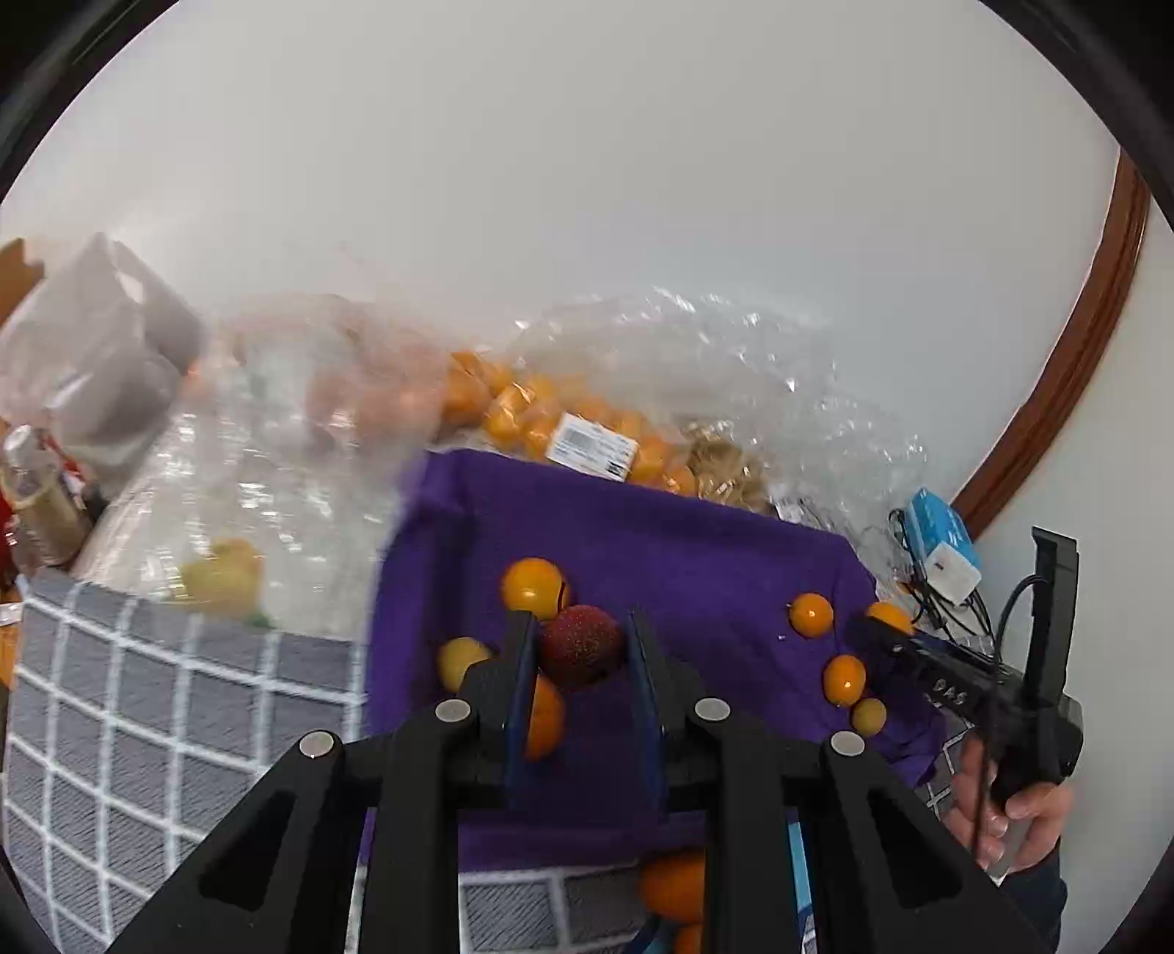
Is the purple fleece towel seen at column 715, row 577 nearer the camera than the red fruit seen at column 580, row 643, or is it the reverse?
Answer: The red fruit.
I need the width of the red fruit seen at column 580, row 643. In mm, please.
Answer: Roughly 23 millimeters.
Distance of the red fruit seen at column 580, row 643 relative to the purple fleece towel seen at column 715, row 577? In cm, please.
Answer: Roughly 20.9 centimeters.
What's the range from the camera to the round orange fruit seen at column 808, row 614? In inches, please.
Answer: Roughly 10.8 inches.
